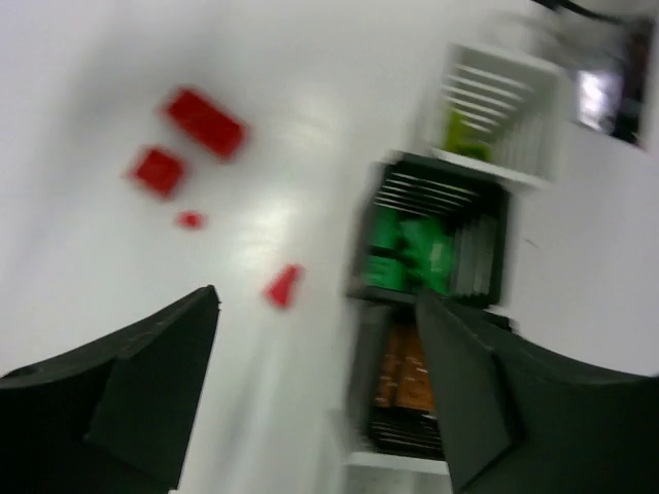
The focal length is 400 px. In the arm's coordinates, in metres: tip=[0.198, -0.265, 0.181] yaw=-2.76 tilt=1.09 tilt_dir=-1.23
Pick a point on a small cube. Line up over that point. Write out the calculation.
Small cube: pixel (159, 170)
Going straight down, the gripper lands at: (309, 319)
Error right in the image ≈ -0.116 m
Error up in the image ≈ 0.112 m
Image right, in the arm's axes = (cos(yaw), sin(yaw)) = (cos(-2.76), sin(-2.76)) = (-0.928, -0.372)
Image up, in the arm's axes = (-sin(yaw), cos(yaw)) = (0.372, -0.928)
Move = error right × image right + error up × image up = -0.116 × (-0.928, -0.372) + 0.112 × (0.372, -0.928) = (0.149, -0.061) m
Target = tip + move = (0.198, -0.265) + (0.149, -0.061) = (0.347, -0.326) m
Length of the move = √(0.149² + (-0.061)²) = 0.161 m
Lined up before the move (within 0.02 m)? 0.161 ≥ 0.02, so no
